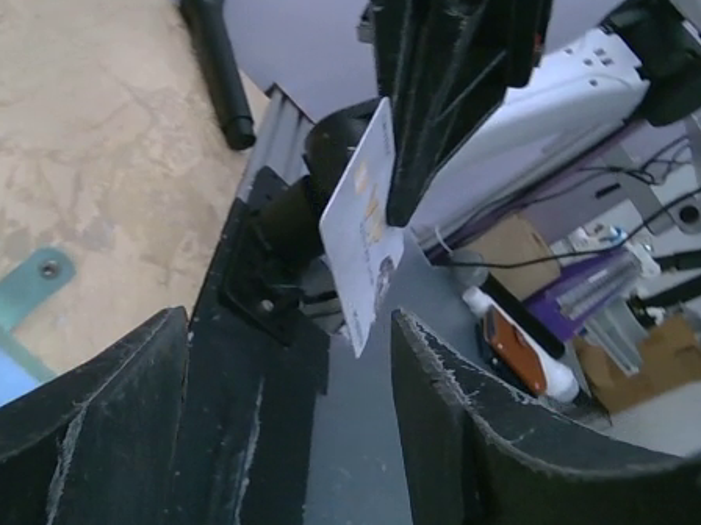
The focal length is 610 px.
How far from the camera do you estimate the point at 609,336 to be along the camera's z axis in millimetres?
1463

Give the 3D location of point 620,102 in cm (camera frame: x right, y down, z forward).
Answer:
(20.6, -12.3, 46.7)

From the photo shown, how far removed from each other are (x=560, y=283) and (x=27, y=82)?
795 mm

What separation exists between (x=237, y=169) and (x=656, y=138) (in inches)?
22.05

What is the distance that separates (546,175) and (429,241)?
17.3 centimetres

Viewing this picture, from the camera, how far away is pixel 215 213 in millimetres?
493

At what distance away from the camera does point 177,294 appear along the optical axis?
40.3 centimetres

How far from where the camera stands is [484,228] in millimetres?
825

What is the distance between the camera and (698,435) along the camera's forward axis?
8.208ft

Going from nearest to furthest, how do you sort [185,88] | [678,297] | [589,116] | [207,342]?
[207,342]
[589,116]
[185,88]
[678,297]

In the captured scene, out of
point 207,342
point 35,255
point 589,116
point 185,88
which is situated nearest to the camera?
point 35,255

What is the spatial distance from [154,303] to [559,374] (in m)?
0.657

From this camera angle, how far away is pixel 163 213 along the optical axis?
1.437 ft

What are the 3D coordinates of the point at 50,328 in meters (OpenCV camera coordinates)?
(-0.155, 0.034, 0.309)

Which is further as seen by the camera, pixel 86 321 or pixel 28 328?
pixel 86 321

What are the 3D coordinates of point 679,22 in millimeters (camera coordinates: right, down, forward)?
(250, -183, 462)

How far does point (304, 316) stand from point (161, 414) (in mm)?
375

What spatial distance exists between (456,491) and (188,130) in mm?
492

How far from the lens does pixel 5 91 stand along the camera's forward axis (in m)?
0.371

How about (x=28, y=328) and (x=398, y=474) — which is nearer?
(x=28, y=328)

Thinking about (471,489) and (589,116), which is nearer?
(471,489)

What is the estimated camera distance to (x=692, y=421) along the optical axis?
254.9cm

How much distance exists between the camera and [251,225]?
0.496 m
